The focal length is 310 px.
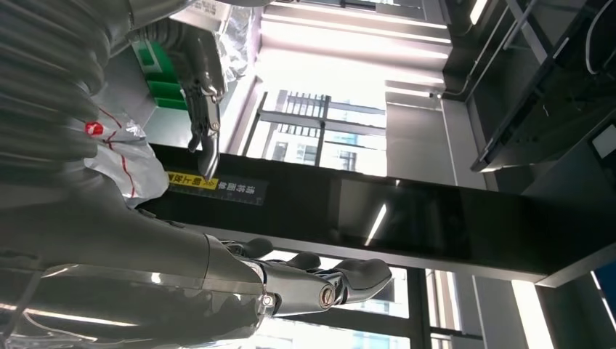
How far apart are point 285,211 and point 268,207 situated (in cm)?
3.1

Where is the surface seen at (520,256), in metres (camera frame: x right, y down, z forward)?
(0.354, 0.129, 0.515)

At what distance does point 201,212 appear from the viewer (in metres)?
0.54

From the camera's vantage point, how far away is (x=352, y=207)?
55.1cm

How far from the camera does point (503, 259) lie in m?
0.51

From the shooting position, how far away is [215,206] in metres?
0.54

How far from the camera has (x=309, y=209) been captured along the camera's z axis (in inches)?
21.55

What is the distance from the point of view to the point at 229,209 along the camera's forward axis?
0.54 m

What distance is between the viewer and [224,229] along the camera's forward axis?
0.52m

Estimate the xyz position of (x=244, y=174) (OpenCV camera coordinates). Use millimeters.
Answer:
(-116, -8, 581)

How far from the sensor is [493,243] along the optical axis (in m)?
0.53

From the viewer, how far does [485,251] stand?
0.52 m

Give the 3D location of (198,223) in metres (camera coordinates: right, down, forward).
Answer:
(-0.183, 0.076, 0.526)
